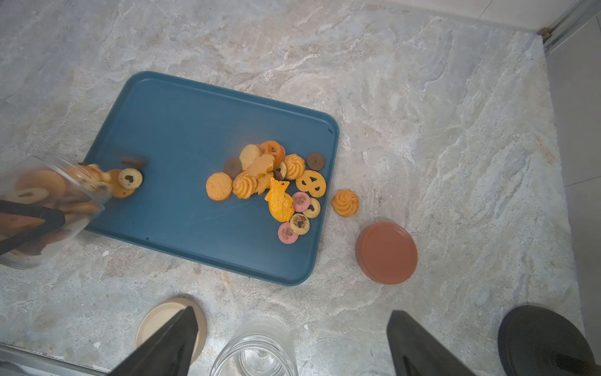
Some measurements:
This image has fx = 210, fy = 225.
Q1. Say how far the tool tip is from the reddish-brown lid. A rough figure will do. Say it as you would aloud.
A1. ten inches

